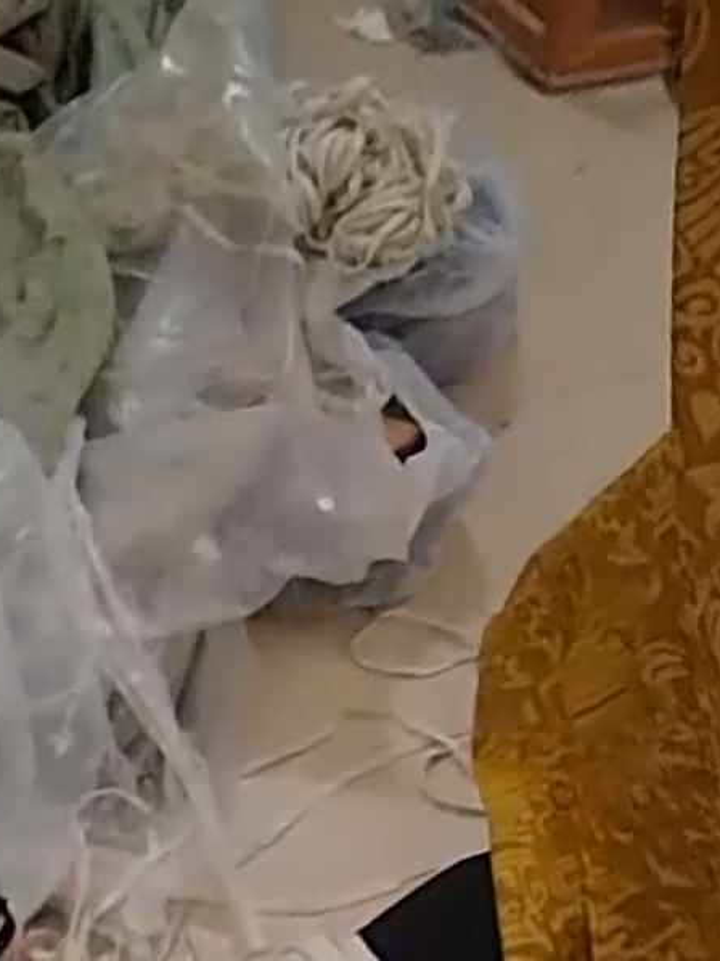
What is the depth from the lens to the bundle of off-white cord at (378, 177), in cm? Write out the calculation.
Opposite edges: (364, 75), (364, 272)
Actual size across the line of sight: about 15.6 cm
Apparent size = 272 - 75 = 197 px
Focal length: about 1280 px
Distance = focal length * actual size / apparent size = 1280 * 15.6 / 197 = 101.4 cm
